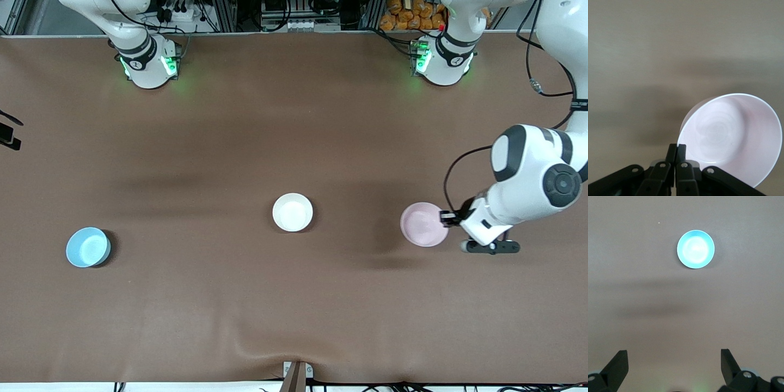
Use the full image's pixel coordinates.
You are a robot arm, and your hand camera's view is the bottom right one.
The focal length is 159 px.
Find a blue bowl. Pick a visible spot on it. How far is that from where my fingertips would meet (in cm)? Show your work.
Where the fingertips would meet: pixel (674, 352), depth ≈ 16.4 cm
Blue bowl: pixel (696, 249), depth ≈ 54.2 cm
Ahead = object depth - fingertip depth = 54.2 - 16.4 = 37.8 cm
Right of the fingertips ≈ 4.9 cm
Down from the fingertips ≈ -21.5 cm
Distance = sqrt(ahead^2 + right^2 + down^2) = sqrt(37.8^2 + 4.9^2 + (-21.5)^2) = 43.8 cm
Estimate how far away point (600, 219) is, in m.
0.54
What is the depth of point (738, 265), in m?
0.55
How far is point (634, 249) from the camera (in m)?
0.56
